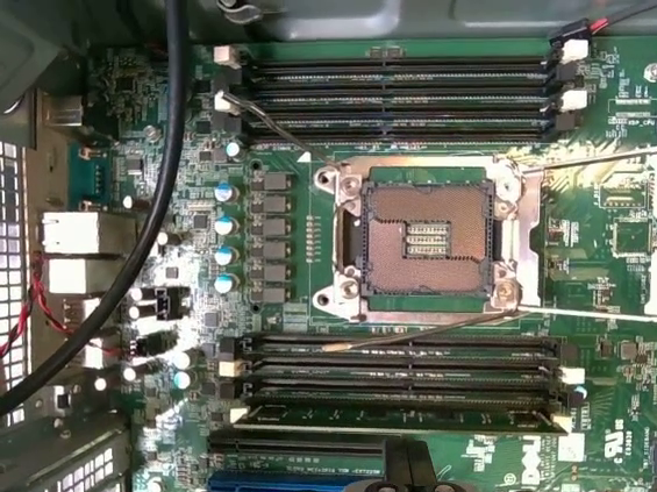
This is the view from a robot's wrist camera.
**Does the empty CPU socket have a width above 4 centimetres?**
Yep.

**Should the ram go down or up in the frame in order to reach the empty CPU socket?**
up

